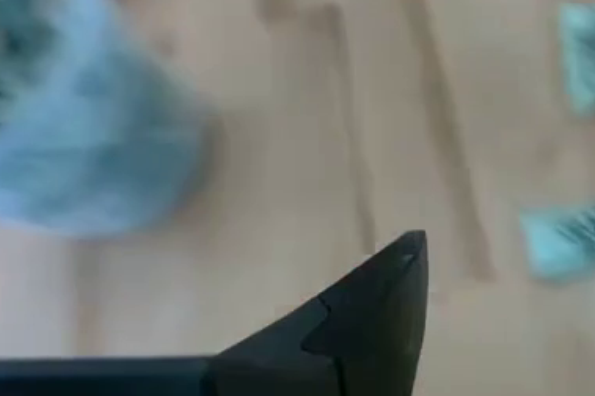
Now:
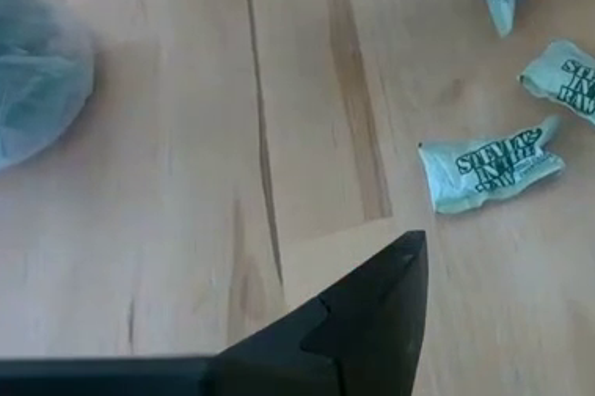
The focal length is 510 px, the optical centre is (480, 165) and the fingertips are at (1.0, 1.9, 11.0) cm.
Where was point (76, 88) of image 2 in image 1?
[185, 155]
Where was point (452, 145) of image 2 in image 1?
[552, 211]
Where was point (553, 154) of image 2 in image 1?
out of view
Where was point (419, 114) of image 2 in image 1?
[517, 181]
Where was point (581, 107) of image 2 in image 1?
out of view
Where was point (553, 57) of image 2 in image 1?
out of view
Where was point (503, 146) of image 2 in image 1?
out of view
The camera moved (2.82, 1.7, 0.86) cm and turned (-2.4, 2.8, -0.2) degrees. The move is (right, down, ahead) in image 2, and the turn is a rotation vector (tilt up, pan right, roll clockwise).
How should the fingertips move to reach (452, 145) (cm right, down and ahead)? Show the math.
Match in image 1: (552, 211)
Lens distortion: small
Without the rotation = (552, 211) rotated by (2.4, -2.8, 0.2) degrees = (526, 190)
Shift in x = 526 - 452 = 74 px
Pixels from centre = 526 - 480 = 46 px
Depth = (focal length × move right - pixels from centre × move ahead) / shift = (510 × 2.82 - 46 × 0.86) / 74 = (1438.2 - 39.56) / 74 = 1398.64 / 74 = 18.9 cm
Right of the camera = (x - centre x) × depth / focal length = (452 - 480) × 18.9 / 510 = -1.0 cm
Down from the camera = (y - centre y) × depth / focal length = (145 - 165) × 18.9 / 510 = -0.7 cm
Offset = (right, down, depth) - fingertips = (-1.0, -0.7, 18.9) - (1.0, 1.9, 11.0) = (-2.0, -2.6, 7.9) cm
Between the fingers? no
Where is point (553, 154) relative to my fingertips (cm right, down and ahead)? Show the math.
Match in image 1: out of view, so can't triangulate
Depth ≈ 17.6 cm
Right of the camera = (x - centre x) × depth / focal length = (553 - 480) × 17.6 / 510 = 2.5 cm
Down from the camera = (y - centre y) × depth / focal length = (154 - 165) × 17.6 / 510 = -0.4 cm
Offset = (right, down, depth) - fingertips = (2.5, -0.4, 17.6) - (1.0, 1.9, 11.0) = (1.5, -2.3, 6.6) cm
Between the fingers? no
